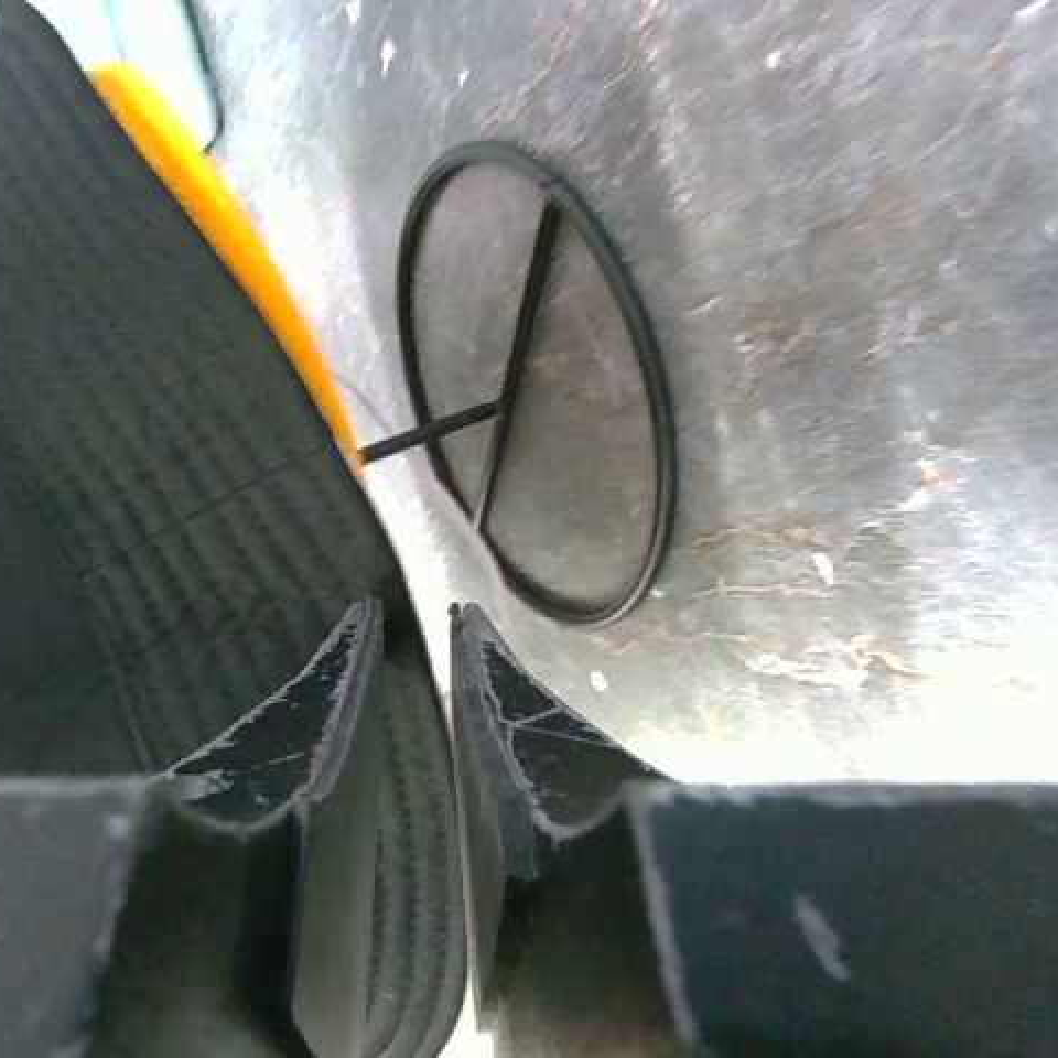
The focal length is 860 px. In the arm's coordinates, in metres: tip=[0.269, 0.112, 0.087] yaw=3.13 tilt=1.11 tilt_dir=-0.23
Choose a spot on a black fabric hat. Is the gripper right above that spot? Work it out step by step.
Black fabric hat: at (47, 519)
Spot straight below the gripper: (763, 499)
Offset right in the image: about -0.037 m
Offset up in the image: about 0.017 m, ignoring height (the point only appears below the landing spot because of the viewpoint)
Image right, in the arm's axes = (cos(yaw), sin(yaw)) = (cos(3.13), sin(3.13)) = (-1.000, 0.012)
Image up, in the arm's axes = (-sin(yaw), cos(yaw)) = (-0.012, -1.000)
Move = offset right * image right + offset up * image up = -0.037 * (-1.000, 0.012) + 0.017 * (-0.012, -1.000) = (0.037, -0.017) m
New position = tip + move = (0.269, 0.112) + (0.037, -0.017) = (0.306, 0.095) m
Length of the move = sqrt(0.037^2 + (-0.017)^2) = 0.041 m
Lined up (within 0.02 m)? 0.041 >= 0.02, so no
